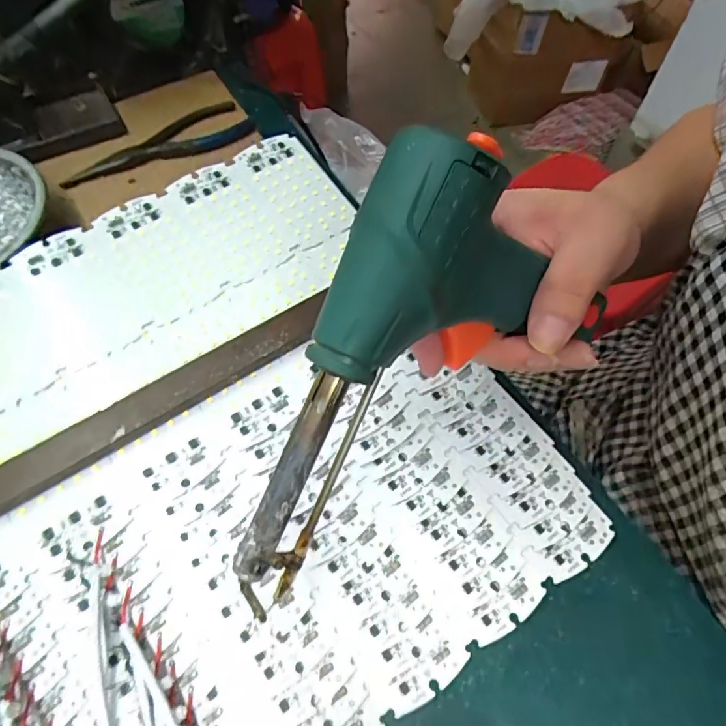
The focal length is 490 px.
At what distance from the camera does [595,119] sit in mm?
1542

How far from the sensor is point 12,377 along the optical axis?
263mm

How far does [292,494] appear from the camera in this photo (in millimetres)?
181

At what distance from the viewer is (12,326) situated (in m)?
0.274

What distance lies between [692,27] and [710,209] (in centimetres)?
141.2

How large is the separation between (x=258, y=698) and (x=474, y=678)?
10.0 centimetres

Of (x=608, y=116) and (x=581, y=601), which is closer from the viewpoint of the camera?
(x=581, y=601)

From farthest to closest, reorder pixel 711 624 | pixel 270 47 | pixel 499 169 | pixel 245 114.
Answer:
pixel 270 47 > pixel 245 114 > pixel 711 624 > pixel 499 169

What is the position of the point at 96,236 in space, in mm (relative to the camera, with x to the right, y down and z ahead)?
(-162, -77, 300)

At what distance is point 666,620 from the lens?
0.247 metres

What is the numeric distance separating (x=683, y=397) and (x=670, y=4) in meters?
1.879

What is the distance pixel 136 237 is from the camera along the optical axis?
0.302 m

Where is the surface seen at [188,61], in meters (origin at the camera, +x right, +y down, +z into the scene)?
(-0.151, -0.262, 0.428)

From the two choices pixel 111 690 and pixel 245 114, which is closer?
pixel 111 690

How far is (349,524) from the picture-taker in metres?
0.252

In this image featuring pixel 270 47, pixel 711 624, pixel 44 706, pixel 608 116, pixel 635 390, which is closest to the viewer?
pixel 44 706

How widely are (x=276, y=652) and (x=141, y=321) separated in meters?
0.189

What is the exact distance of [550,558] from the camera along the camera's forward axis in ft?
0.844

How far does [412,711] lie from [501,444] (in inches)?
5.40

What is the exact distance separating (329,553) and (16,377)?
0.623 ft

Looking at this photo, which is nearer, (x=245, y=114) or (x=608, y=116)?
(x=245, y=114)

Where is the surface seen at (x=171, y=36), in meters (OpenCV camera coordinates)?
(-0.158, -0.271, 0.408)

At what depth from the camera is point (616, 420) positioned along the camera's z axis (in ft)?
1.093
